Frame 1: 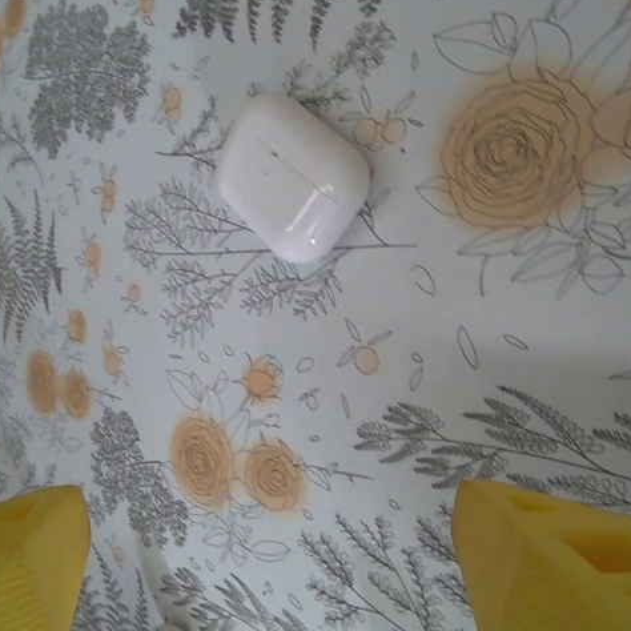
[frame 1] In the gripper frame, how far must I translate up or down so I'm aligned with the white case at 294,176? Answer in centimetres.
4.0 cm up
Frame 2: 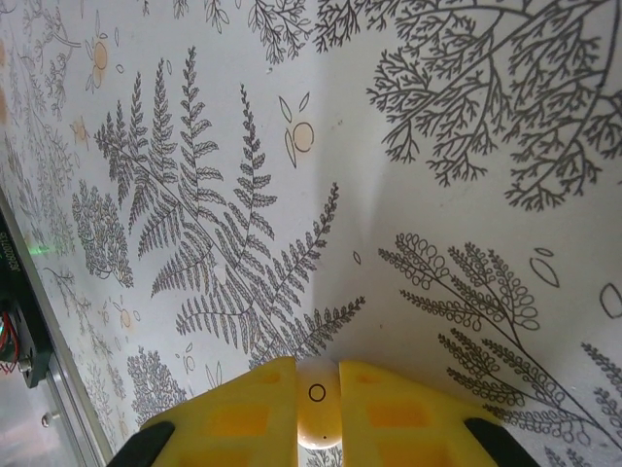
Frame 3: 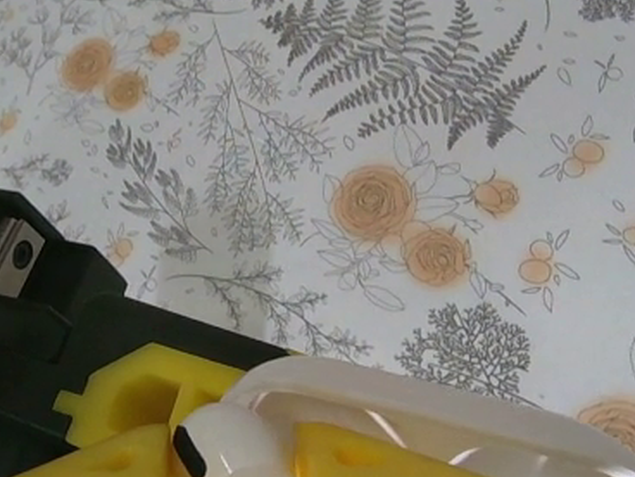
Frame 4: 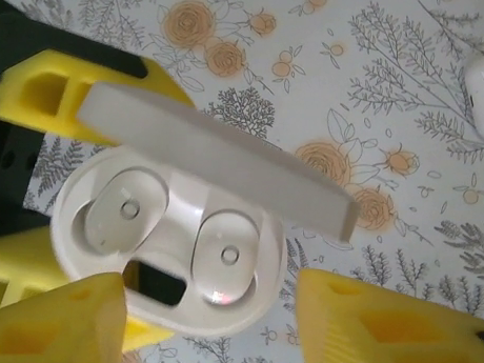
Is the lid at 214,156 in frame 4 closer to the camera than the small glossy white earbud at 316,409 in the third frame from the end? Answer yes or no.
yes
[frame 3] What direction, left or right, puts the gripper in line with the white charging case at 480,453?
right
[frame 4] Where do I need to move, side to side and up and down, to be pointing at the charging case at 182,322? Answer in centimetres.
0.7 cm to the left, then 1.2 cm down
